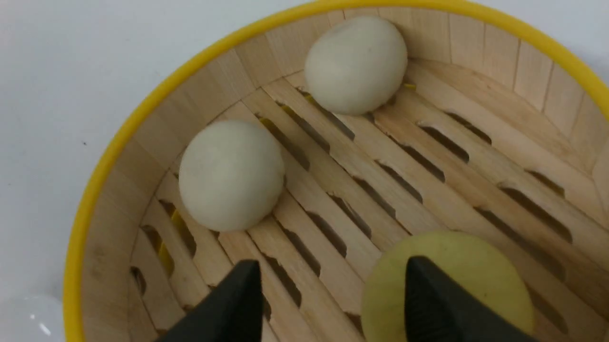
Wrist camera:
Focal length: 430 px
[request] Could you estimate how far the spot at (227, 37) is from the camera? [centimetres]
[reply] 23.4 centimetres or so.
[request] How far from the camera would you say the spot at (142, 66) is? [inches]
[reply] 14.1 inches or so.
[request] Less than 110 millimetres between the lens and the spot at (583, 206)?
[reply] no
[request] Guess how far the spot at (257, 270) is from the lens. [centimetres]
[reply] Maybe 11.1 centimetres.
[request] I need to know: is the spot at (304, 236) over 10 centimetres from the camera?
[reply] yes
